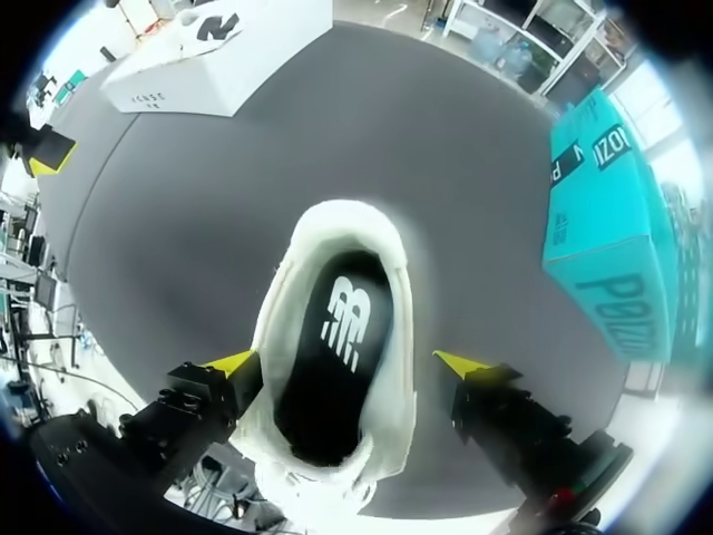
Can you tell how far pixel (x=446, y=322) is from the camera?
0.199 m
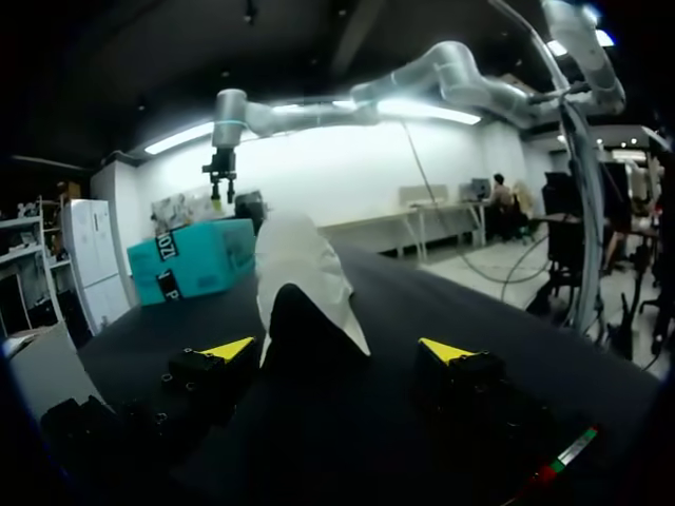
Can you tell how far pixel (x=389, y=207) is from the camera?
3.361 m
